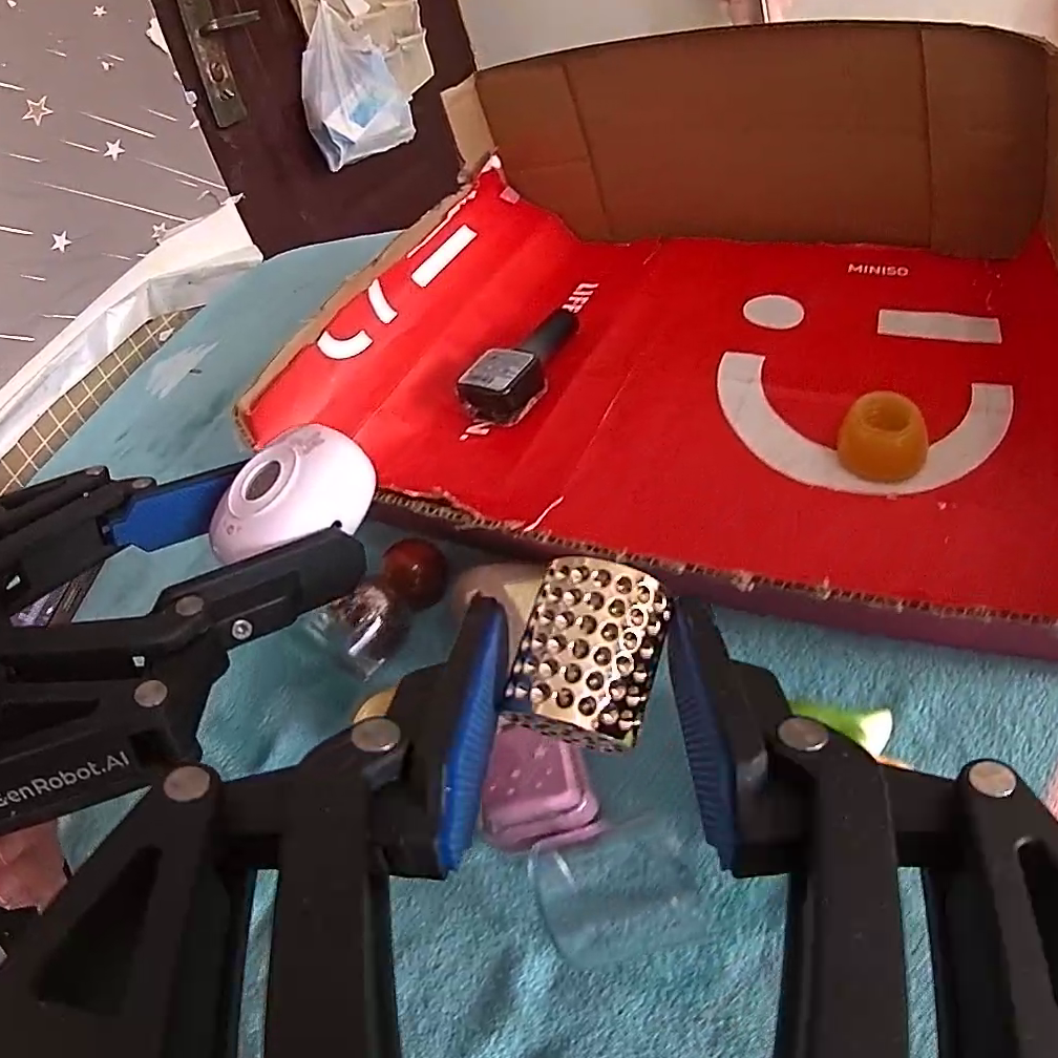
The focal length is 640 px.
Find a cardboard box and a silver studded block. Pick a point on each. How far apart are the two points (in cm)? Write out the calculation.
Cardboard box: at (801, 142), depth: about 32.0 cm
Silver studded block: at (591, 643), depth: about 10.9 cm
Difference in the image plane: about 24.2 cm
Depth difference = 32.0 - 10.9 = 21.1 cm
Straight-line distance = sqrt(difference in the image plane^2 + depth difference^2) = sqrt(24.2^2 + 21.1^2) = 32.1 cm
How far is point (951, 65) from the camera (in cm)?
24.7
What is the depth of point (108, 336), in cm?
64.0
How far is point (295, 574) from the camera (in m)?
0.14
